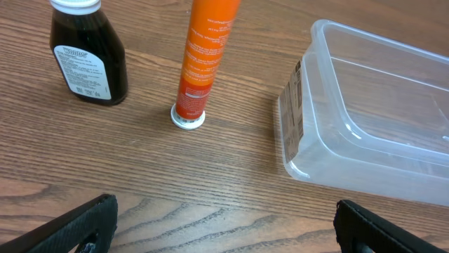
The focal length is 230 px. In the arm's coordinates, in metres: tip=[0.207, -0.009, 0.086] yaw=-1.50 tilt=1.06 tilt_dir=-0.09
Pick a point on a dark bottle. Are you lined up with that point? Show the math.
Dark bottle: at (88, 60)
Where the gripper would land if it went straight down: (188, 238)
Gap right in the picture ≈ -0.092 m
Gap up in the picture ≈ 0.108 m
Picture right, in the arm's axes = (cos(yaw), sin(yaw)) = (cos(-1.50), sin(-1.50)) = (0.071, -0.997)
Picture up, in the arm's axes = (-sin(yaw), cos(yaw)) = (0.997, 0.071)
Move = gap right * picture right + gap up * picture up = -0.092 * (0.071, -0.997) + 0.108 * (0.997, 0.071) = (0.101, 0.099) m
New position = tip + move = (0.207, -0.009) + (0.101, 0.099) = (0.308, 0.090) m
Length of the move = sqrt(0.101^2 + 0.099^2) = 0.141 m
Lined up (within 0.02 m)? 0.141 >= 0.02, so no
